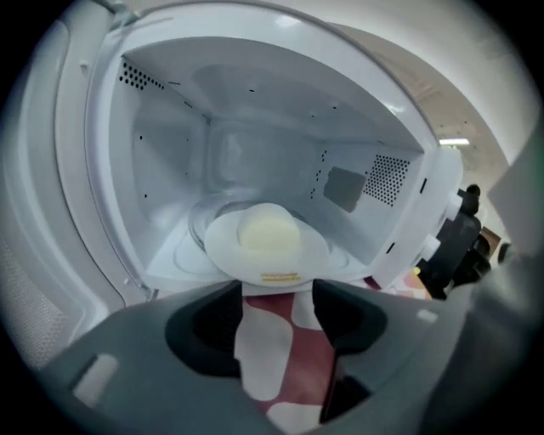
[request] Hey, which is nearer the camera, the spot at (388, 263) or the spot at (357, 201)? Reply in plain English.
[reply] The spot at (388, 263) sits closer.
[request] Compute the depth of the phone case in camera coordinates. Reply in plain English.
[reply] I can't spot any phone case.
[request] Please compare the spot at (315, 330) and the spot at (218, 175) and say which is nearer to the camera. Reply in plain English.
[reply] Looks like the spot at (315, 330).
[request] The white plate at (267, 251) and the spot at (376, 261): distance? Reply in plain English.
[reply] About 16.2 centimetres apart.
